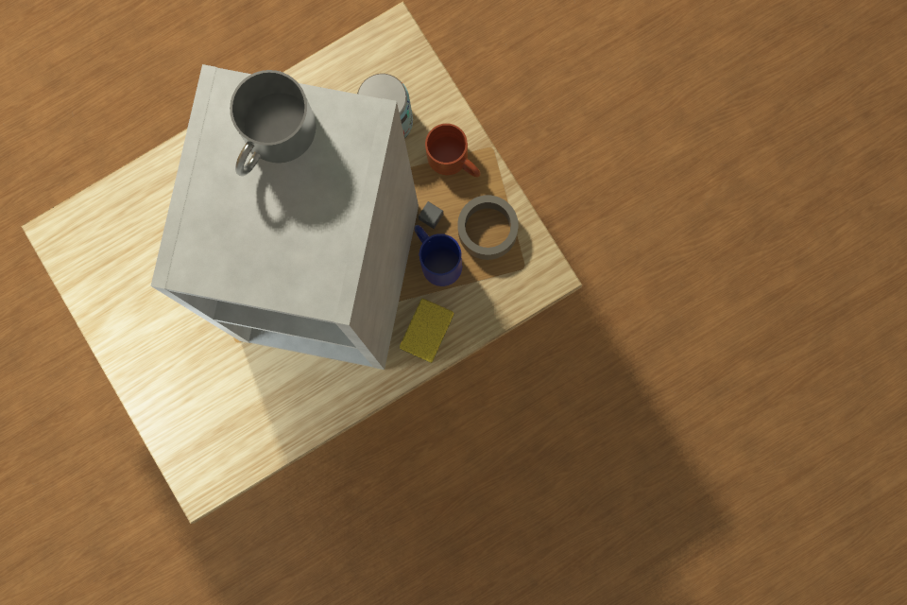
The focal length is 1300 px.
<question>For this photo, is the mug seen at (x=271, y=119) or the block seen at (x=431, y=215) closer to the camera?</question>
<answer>the mug</answer>
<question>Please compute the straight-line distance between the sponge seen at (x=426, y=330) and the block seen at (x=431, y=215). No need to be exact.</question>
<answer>19 centimeters</answer>
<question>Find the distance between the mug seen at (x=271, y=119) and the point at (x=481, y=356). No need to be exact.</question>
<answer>129 centimeters</answer>
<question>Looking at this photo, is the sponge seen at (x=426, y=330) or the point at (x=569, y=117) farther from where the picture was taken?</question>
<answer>the point at (x=569, y=117)</answer>
